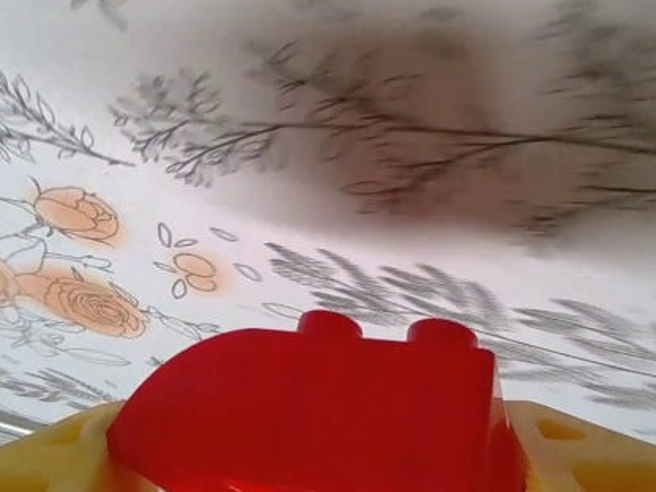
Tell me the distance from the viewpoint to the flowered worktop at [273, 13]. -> 7.8 cm.
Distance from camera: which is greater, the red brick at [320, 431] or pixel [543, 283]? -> Pixel [543, 283].
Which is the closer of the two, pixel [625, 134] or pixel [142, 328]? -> Pixel [625, 134].
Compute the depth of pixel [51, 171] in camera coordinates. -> 11.4 cm.
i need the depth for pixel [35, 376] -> 20.4 cm.
